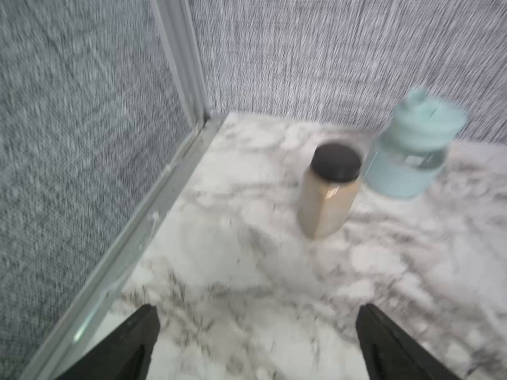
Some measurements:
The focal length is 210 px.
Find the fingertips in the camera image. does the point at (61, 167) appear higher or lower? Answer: Higher
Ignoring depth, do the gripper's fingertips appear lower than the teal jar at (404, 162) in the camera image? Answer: Yes
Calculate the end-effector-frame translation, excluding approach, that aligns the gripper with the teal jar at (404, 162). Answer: 17.1 centimeters to the right, then 0.8 centimeters up
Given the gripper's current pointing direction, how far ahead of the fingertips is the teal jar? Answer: Approx. 16.7 centimeters
